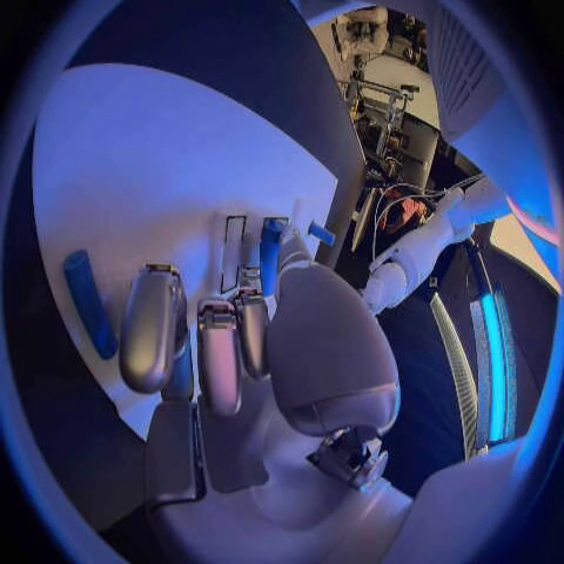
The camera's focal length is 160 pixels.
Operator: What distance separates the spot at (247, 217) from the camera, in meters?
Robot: It's about 0.136 m away.
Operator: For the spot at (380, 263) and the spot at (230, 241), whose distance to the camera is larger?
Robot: That's the spot at (380, 263).
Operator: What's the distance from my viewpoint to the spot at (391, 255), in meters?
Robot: Depth: 0.349 m.
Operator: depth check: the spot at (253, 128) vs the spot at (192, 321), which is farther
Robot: The spot at (192, 321) is further away.
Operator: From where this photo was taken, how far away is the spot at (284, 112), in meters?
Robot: Around 0.117 m.
